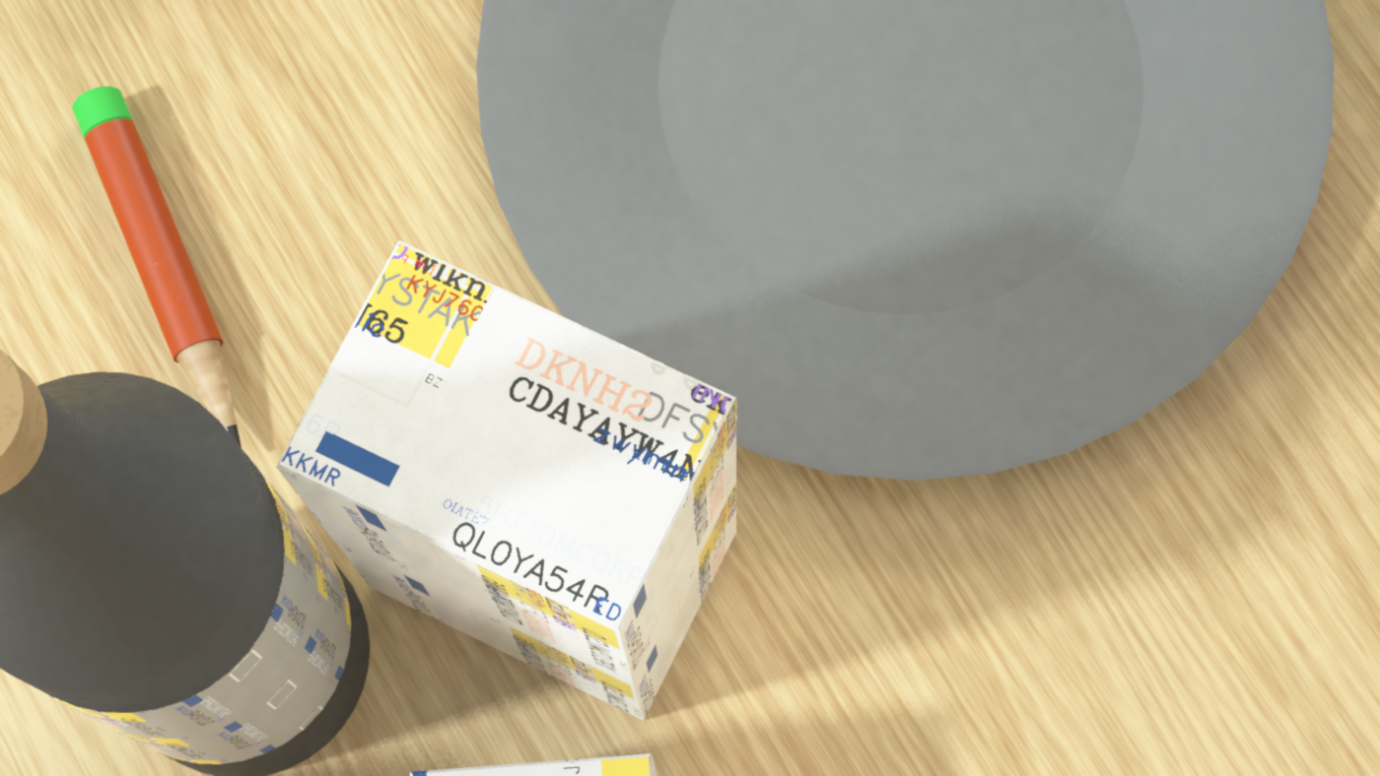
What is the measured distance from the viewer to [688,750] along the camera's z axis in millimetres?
754

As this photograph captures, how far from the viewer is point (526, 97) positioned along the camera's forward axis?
791 millimetres

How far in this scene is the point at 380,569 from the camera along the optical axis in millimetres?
711

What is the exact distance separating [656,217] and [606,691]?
6.06 inches

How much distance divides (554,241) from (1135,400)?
0.602 ft

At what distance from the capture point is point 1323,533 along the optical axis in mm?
768

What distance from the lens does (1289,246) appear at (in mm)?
770

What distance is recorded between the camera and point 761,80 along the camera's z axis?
0.81 m

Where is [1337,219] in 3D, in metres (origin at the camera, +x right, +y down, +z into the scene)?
(0.204, -0.053, 0.794)

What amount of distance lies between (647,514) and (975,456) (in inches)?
7.04

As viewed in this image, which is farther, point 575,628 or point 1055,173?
point 1055,173

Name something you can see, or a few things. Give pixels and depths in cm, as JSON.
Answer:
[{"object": "box", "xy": [520, 477], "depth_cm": 60.8}]

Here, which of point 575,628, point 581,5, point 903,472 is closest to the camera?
point 575,628

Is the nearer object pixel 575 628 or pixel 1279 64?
pixel 575 628

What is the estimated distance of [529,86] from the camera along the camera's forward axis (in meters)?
0.79

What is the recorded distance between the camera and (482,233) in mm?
797

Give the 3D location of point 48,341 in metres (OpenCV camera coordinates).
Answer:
(-0.201, -0.015, 0.791)

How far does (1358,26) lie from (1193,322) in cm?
12.2
